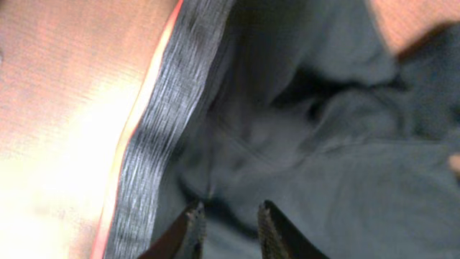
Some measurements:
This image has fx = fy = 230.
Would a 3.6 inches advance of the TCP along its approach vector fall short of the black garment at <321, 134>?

Yes

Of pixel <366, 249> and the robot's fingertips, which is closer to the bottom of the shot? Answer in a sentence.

Pixel <366, 249> is closer to the bottom edge than the robot's fingertips.

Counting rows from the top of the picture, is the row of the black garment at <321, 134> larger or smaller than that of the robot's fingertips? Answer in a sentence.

The row number is smaller for the black garment at <321, 134>.

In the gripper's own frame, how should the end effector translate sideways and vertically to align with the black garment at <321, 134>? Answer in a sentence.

To center the black garment at <321, 134> on the tool axis, the gripper moves 3.4 inches to the right and 1.2 inches down.

